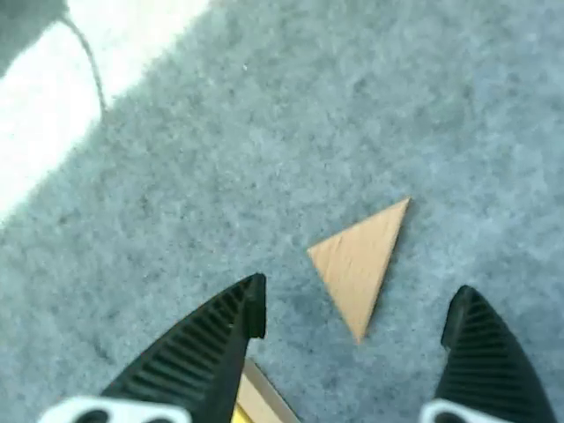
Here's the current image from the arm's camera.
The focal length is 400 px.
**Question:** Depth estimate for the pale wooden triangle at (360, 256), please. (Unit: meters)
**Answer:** The pale wooden triangle at (360, 256) sits about 0.118 m away.

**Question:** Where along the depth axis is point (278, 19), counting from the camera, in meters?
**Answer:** Close to 0.126 m.

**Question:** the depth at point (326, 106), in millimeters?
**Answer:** It's 125 mm away.

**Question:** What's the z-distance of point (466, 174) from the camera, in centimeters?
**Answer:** The depth is 11.6 cm.

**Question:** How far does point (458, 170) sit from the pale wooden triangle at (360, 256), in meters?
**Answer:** The distance is about 0.038 m.

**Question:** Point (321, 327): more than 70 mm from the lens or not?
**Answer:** yes

